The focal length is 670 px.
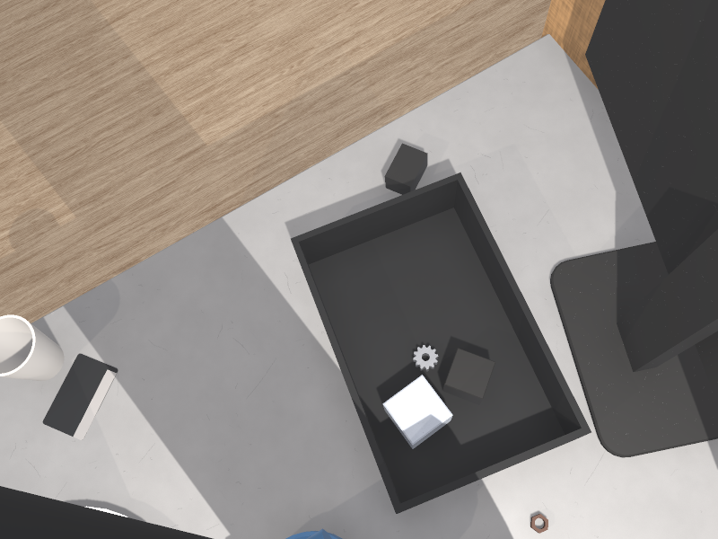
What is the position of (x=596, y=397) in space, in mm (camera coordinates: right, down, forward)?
(250, 135, 710)

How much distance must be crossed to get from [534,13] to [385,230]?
135.5cm

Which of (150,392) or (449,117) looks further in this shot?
(449,117)

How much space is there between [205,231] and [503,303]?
36.4 cm

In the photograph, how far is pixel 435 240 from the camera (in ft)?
2.60

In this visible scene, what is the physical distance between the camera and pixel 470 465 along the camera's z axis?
704 millimetres

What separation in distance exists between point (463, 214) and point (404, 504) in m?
0.33

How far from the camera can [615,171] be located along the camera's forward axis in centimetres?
80.6

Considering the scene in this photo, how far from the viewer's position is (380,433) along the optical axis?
0.72m

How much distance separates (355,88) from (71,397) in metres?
1.29

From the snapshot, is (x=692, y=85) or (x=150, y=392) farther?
(x=150, y=392)

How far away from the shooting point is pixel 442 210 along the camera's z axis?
800 mm

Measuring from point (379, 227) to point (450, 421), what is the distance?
0.23 metres

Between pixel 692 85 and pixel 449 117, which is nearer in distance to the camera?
pixel 692 85

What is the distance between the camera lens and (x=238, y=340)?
77.3cm

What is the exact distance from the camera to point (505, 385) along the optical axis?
729 millimetres

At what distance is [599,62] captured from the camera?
0.70 m

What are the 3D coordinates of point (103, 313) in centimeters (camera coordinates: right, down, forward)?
(-30.2, 5.1, 79.7)

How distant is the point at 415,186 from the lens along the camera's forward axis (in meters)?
0.81

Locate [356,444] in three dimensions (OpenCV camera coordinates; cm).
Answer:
(-0.2, 18.7, 72.3)

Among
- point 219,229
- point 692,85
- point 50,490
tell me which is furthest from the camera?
point 219,229

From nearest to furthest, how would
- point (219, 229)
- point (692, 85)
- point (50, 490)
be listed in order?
1. point (692, 85)
2. point (50, 490)
3. point (219, 229)

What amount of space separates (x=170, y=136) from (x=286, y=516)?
1.36 meters
